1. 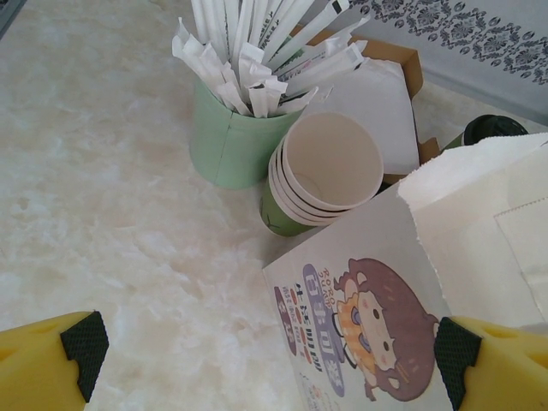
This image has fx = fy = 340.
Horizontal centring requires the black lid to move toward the left.
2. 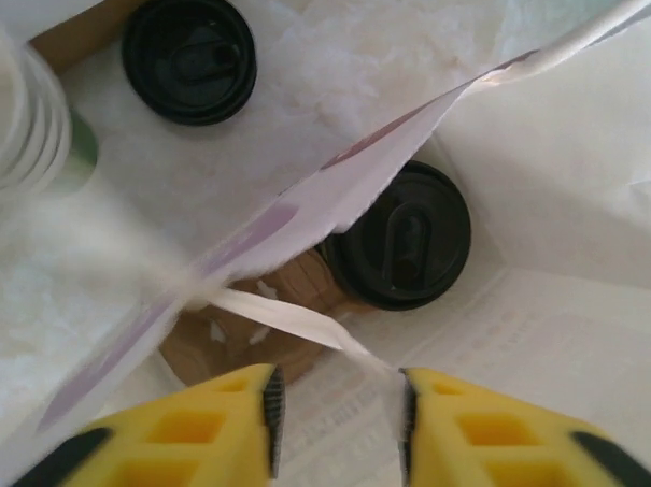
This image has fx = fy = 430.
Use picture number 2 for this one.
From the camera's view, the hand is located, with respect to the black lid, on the right.
